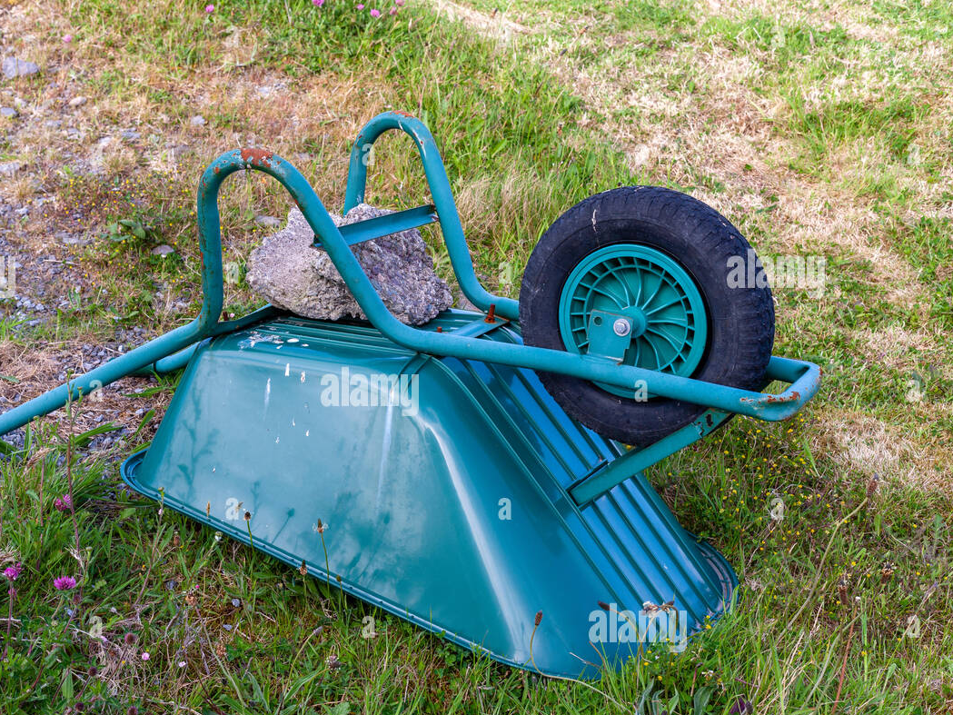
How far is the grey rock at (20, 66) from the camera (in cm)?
588.7
